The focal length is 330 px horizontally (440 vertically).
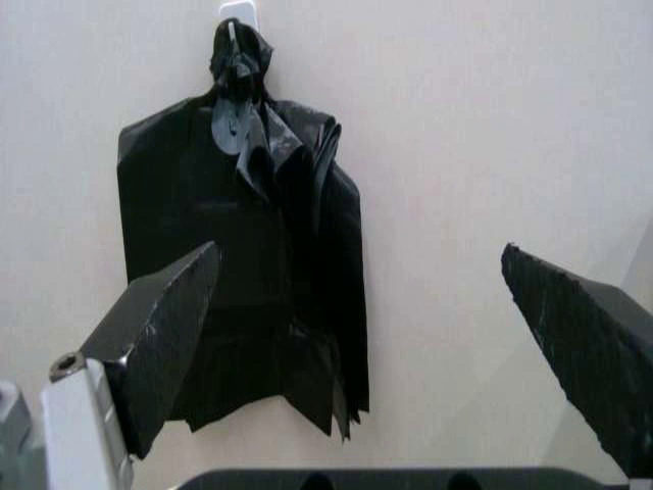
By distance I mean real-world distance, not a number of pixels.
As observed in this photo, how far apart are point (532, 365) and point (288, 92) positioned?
475 mm

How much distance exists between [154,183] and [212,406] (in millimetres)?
257

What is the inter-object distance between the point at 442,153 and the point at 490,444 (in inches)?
14.35

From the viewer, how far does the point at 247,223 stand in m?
0.45

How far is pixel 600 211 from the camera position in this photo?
0.45 metres

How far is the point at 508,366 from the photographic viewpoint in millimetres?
507

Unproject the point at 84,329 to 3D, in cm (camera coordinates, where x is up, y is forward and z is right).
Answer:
(-10.2, 54.7, -39.6)

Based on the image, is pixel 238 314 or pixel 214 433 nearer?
pixel 238 314

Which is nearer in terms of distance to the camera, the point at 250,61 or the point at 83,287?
the point at 250,61

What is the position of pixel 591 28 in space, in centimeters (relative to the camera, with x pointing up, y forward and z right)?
(20.6, 41.1, 33.7)

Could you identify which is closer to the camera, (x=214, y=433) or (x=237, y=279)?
(x=237, y=279)

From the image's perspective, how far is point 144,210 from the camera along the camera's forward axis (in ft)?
1.37

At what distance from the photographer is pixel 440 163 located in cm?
45.6

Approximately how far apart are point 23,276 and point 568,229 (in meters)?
0.84

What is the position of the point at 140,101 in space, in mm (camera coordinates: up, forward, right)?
(156, 469, -260)

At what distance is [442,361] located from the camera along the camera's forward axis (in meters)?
0.51

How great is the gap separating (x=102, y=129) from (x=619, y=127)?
71.5 centimetres

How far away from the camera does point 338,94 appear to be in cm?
44.8

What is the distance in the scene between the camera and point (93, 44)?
0.46 metres

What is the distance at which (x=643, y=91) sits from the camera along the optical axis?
1.381 feet

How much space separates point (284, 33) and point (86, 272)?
1.371 feet
